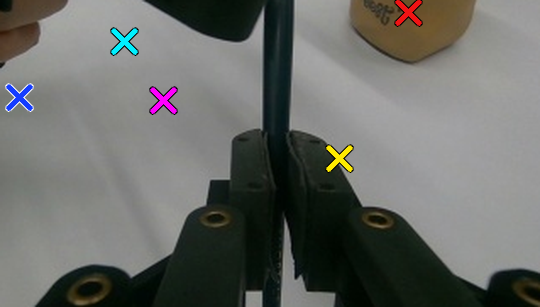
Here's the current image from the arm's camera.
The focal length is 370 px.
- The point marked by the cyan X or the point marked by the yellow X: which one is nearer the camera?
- The point marked by the yellow X.
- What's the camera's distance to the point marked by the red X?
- 23.9 cm.
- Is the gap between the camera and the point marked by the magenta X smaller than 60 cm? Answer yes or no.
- Yes.
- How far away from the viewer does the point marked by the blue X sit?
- 26.0 cm.
